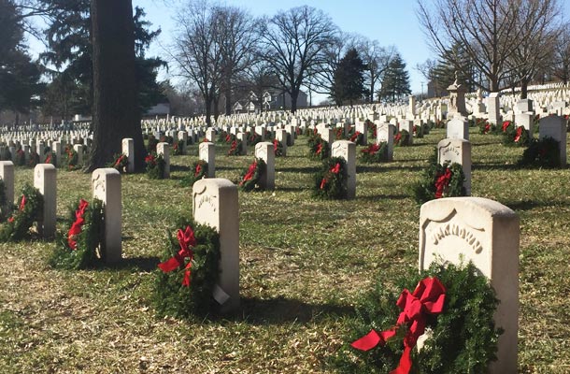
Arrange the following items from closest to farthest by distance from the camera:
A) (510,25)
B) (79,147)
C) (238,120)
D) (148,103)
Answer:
(79,147) → (510,25) → (148,103) → (238,120)

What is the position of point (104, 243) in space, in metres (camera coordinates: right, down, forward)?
(-2.03, 0.64, 7.60)

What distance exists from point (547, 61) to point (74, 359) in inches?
1880

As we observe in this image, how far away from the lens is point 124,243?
8672 millimetres

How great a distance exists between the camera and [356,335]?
382 cm

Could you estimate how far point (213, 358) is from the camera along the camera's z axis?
183 inches

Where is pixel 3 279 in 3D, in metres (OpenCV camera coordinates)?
(-3.07, 1.00, 7.38)

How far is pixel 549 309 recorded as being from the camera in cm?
506

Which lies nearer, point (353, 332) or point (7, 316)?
point (353, 332)

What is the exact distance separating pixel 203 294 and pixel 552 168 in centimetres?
927

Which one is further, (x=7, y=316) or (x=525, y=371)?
(x=7, y=316)

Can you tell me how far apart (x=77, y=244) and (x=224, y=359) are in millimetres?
3578

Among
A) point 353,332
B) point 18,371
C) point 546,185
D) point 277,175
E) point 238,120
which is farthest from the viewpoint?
point 238,120

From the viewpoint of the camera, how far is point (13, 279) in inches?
289

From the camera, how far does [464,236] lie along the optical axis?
12.0 feet

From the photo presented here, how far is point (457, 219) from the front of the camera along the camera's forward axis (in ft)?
12.2

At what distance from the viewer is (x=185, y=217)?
235 inches

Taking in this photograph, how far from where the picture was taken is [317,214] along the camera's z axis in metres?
9.88

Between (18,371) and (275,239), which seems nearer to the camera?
(18,371)

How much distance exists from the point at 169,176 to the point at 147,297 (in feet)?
36.1

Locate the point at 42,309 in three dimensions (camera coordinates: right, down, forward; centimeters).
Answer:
(-221, 111, 616)

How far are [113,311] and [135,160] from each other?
13.0 meters

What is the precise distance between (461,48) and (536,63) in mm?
6605
